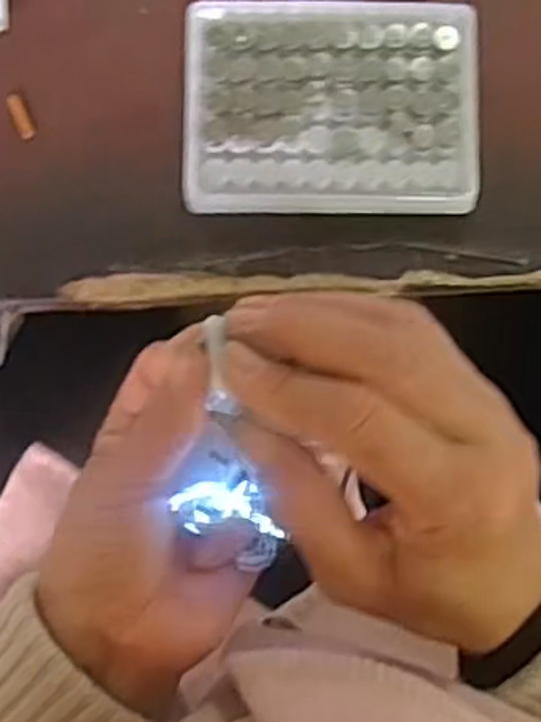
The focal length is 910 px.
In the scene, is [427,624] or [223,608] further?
[223,608]

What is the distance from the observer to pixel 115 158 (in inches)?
17.51

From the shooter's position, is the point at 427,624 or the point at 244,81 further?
the point at 244,81

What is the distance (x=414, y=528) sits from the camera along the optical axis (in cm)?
25.5

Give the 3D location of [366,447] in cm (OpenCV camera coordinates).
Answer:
(2.7, 2.5, 25.0)

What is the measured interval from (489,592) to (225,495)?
0.286 feet

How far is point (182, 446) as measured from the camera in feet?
0.933

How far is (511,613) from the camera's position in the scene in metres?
0.283

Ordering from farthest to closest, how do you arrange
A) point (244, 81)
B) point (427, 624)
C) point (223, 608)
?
point (244, 81), point (223, 608), point (427, 624)

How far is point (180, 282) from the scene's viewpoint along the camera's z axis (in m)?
0.428

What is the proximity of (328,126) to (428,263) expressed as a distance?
0.252ft

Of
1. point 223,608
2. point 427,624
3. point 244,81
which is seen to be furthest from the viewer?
point 244,81

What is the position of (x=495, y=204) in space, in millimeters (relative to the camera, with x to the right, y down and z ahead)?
(104, -71, 433)

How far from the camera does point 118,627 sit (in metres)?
0.288

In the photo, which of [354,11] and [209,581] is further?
[354,11]

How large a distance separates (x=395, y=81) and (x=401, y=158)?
0.116 feet

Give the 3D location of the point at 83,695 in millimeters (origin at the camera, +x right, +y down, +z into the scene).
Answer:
(-61, 109, 283)

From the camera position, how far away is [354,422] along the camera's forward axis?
0.250 metres

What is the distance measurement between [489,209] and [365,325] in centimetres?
19.5

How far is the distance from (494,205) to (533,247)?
2.7cm

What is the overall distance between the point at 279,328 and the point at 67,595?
11.7cm

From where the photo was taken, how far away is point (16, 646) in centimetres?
29.1

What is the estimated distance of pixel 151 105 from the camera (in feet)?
1.472
